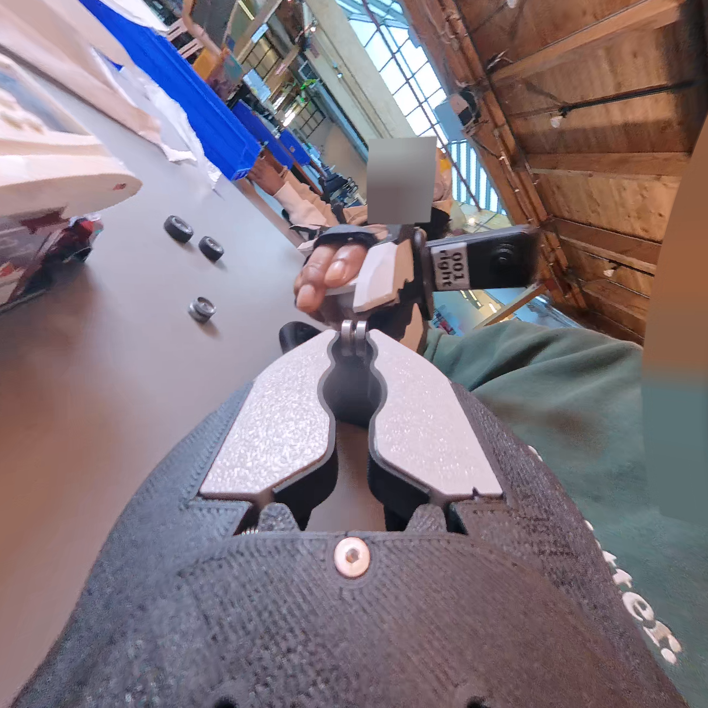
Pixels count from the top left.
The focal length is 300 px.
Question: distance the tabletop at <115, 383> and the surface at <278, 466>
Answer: ~135 mm.

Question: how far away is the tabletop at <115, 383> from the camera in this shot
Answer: ~152 mm.

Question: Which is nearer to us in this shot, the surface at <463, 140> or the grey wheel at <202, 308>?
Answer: The grey wheel at <202, 308>.

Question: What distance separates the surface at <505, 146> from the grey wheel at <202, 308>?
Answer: ~5423 mm.

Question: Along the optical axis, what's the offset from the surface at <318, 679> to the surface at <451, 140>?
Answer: ~4153 mm.

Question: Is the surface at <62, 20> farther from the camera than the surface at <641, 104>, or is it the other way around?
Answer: The surface at <641, 104>.

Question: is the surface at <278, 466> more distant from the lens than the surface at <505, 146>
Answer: No.

